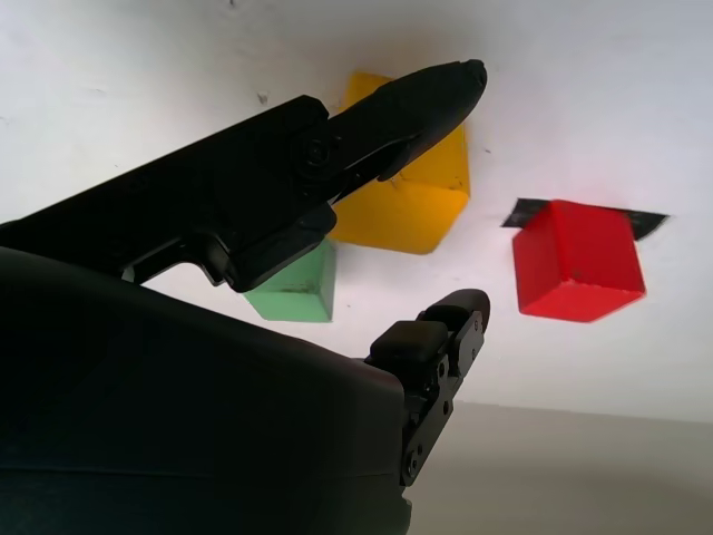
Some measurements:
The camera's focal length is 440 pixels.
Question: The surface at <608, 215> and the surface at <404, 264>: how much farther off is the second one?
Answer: about 7.8 centimeters

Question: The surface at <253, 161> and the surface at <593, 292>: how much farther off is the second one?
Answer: about 13.1 centimeters

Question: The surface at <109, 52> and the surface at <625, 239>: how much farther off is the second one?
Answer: about 5.4 centimeters

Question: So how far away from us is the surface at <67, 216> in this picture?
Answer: about 6.9 centimeters

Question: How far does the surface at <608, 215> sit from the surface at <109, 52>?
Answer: about 24.7 centimeters

